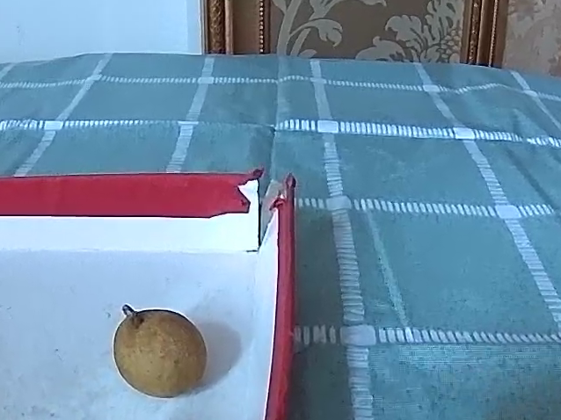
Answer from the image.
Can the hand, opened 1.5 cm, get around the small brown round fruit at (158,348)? no
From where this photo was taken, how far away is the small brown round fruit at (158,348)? 19.7 cm
